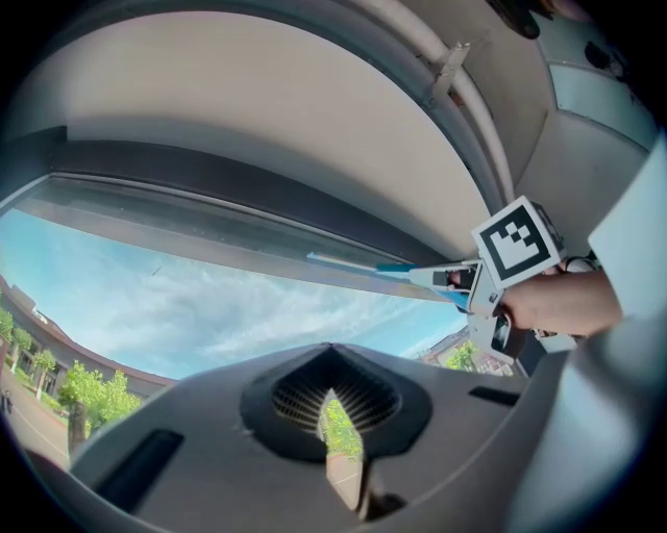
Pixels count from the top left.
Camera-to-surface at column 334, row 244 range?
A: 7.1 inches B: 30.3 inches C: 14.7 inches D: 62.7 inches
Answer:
C
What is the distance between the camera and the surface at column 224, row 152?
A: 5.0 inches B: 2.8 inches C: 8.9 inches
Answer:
C
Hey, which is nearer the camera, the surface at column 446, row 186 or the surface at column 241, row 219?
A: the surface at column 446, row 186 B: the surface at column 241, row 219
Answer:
B
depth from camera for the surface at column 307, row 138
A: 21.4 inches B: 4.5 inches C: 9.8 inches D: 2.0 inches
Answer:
C
